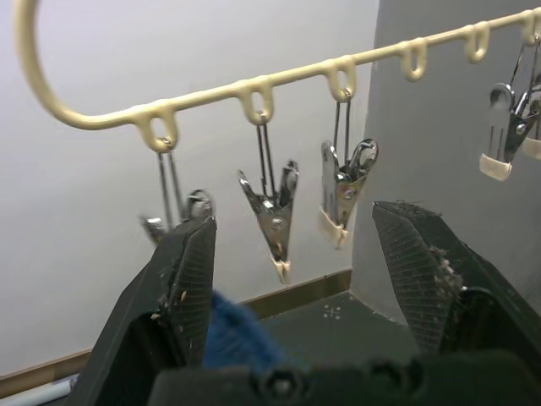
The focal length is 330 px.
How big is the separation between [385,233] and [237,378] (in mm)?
61

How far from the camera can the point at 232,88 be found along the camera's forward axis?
0.155 meters

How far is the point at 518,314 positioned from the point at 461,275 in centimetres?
1.1

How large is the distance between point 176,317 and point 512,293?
0.065m

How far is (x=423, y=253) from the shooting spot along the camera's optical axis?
0.074 m

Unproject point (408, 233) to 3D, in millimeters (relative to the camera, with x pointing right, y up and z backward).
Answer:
(33, -8, -82)

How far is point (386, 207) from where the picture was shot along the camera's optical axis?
0.315ft

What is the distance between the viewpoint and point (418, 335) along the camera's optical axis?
81 millimetres

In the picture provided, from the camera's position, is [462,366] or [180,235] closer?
[462,366]

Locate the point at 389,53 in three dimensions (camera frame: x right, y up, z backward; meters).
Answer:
(0.058, 0.075, -0.167)

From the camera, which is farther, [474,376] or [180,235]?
[180,235]

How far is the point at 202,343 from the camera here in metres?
0.078

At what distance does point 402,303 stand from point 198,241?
5.6 cm

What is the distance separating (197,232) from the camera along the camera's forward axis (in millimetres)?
86

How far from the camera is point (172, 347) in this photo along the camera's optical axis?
65 mm

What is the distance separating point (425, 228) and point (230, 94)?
0.110 meters

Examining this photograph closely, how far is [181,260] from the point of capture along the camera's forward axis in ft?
0.246

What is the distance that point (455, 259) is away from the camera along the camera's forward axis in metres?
0.070

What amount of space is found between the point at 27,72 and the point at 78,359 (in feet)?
3.308

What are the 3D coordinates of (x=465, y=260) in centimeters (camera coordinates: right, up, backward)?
(4.0, -1.2, -6.9)

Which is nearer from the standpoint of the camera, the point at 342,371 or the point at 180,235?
the point at 342,371
